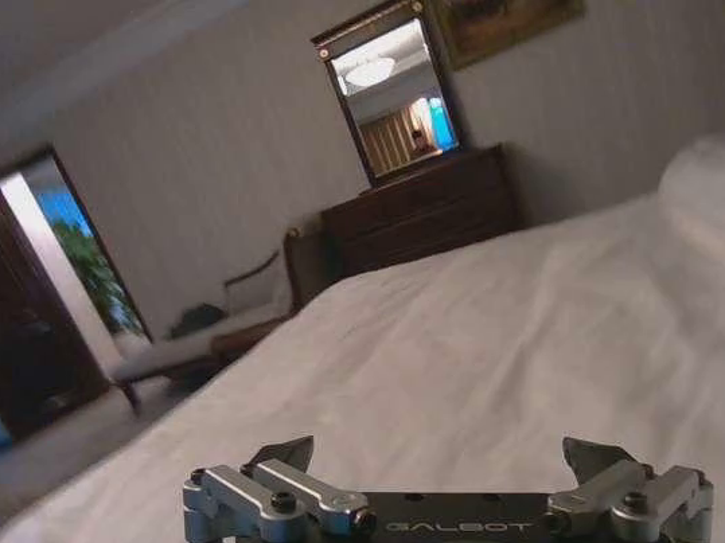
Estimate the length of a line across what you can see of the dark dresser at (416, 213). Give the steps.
Actual size ≈ 111.4 cm
Edges: (330, 239), (509, 185)
Size in the image = sqrt((509 - 330)^2 + (239 - 185)^2) = 187 px
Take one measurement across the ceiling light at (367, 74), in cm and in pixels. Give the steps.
Actual size ≈ 29.6 cm
Edges: (352, 82), (395, 61)
Size in the image = sqrt((395 - 352)^2 + (82 - 61)^2) = 48 px
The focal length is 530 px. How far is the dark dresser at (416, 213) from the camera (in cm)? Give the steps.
Depth = focal length * actual size / size in the image = 530 * 111.4 / 187 = 315.7 cm
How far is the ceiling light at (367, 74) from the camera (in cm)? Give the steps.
Depth = focal length * actual size / size in the image = 530 * 29.6 / 48 = 326.8 cm
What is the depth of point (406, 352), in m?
0.818
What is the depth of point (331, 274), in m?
3.465
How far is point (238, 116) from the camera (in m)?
3.599
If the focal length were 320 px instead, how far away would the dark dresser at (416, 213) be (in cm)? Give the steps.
Depth = focal length * actual size / size in the image = 320 * 111.4 / 187 = 190.6 cm
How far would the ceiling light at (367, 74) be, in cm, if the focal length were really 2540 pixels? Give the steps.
Depth = focal length * actual size / size in the image = 2540 * 29.6 / 48 = 1566.3 cm
